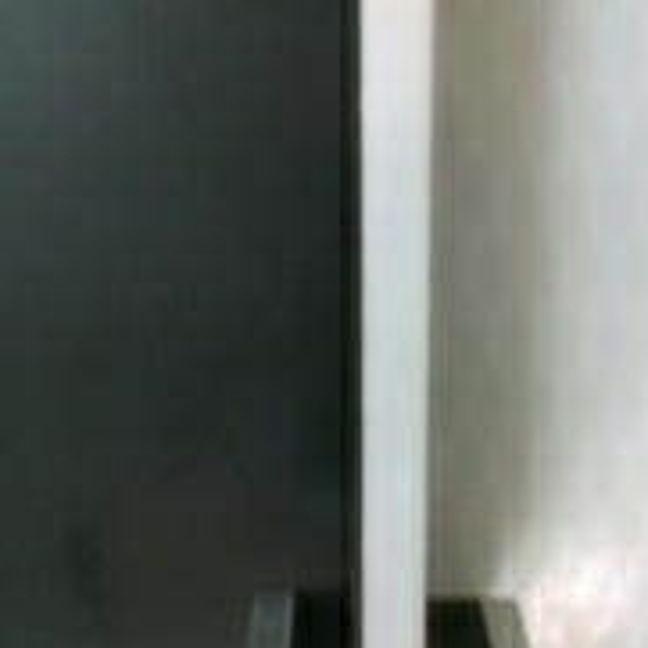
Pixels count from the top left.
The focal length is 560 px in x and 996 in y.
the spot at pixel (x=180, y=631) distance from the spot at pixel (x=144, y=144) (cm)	4.9
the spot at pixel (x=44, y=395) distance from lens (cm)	10.0
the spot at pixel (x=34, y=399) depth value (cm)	10.0
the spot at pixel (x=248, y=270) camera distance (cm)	9.3
